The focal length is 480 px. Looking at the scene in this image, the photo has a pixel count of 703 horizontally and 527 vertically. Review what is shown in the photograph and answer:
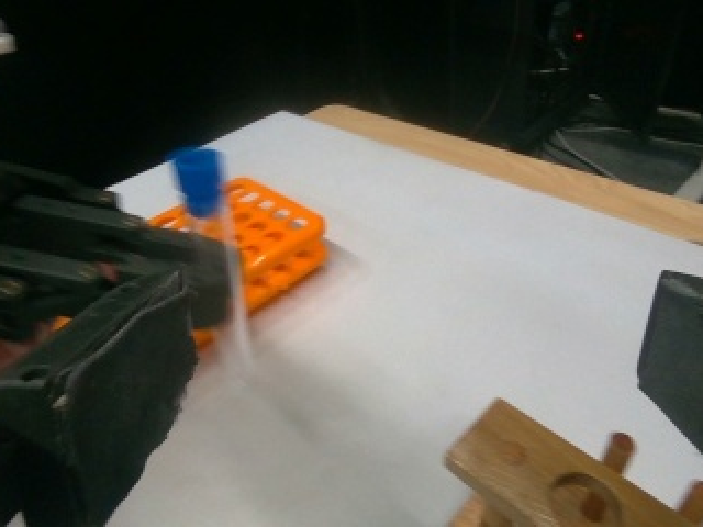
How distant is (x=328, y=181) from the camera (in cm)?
52.2

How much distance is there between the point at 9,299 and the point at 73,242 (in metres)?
0.050

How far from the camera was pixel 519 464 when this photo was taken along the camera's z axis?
0.167m

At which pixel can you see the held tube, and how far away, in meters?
(214,231), 0.166 meters

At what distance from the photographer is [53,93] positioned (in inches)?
40.58

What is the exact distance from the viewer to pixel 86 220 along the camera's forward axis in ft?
0.621

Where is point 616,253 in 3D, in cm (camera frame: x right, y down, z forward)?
(21.2, -0.8, 37.5)

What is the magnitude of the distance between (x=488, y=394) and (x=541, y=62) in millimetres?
1788

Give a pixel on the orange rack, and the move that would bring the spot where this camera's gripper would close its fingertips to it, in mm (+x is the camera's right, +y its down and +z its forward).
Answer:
(264, 233), offset (-79, -29, 259)

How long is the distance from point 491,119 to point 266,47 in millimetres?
768

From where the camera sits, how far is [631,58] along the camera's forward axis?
159.3 cm

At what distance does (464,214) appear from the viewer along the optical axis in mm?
442

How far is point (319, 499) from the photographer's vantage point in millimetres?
253

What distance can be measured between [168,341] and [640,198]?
1.653 feet

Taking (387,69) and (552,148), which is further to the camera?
(552,148)

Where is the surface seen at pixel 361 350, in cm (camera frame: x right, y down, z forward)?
(0.7, 6.0, 33.0)

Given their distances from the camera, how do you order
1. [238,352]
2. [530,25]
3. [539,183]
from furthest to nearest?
1. [530,25]
2. [539,183]
3. [238,352]

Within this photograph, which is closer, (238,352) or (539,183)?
(238,352)

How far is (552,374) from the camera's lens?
295 mm
